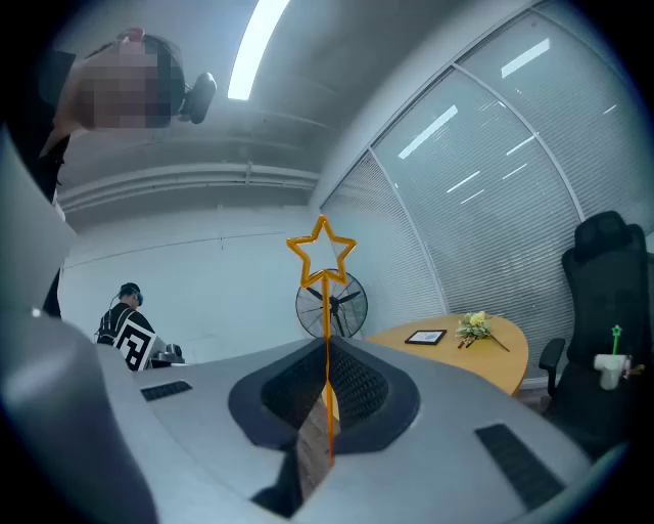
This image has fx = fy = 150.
The vector from the surface at (426,155) to the surface at (209,151) has a length of two hundred sixty-two centimetres.
From the surface at (265,262) to the surface at (363,120) it is one hundred ninety-nine centimetres.
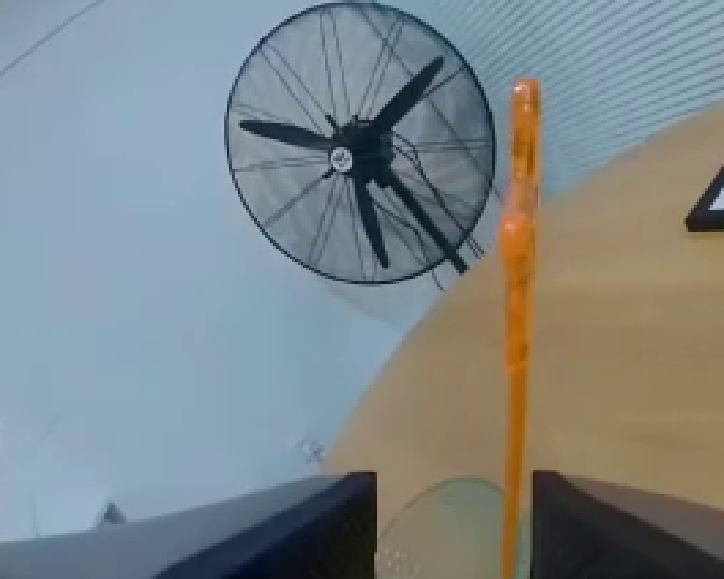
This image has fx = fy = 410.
The vector from the surface at (280,367) to the surface at (129,200) has a length of seventy-six centimetres.
From the surface at (247,249) to the surface at (493,574) it is one hundred thirty-two centimetres.
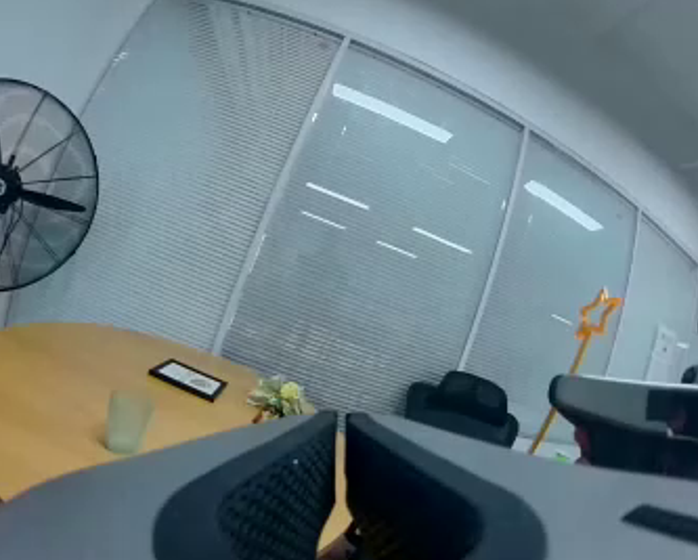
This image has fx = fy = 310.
The vector from the cup at (126,422) to the surface at (462,158) has a length of one hundred sixty-five centimetres.
From the surface at (516,399) to the surface at (185,313) it is one hundred sixty-eight centimetres.
